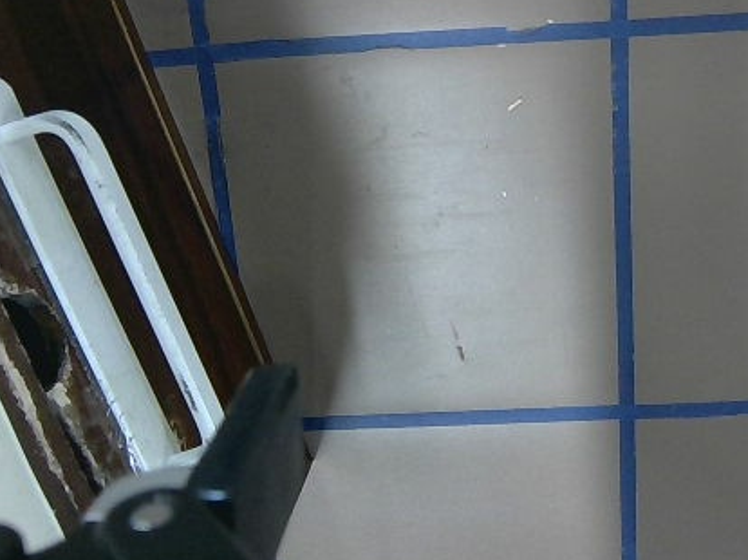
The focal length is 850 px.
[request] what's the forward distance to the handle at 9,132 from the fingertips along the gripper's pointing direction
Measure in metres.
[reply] Roughly 0.171m
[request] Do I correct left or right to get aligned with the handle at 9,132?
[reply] Left
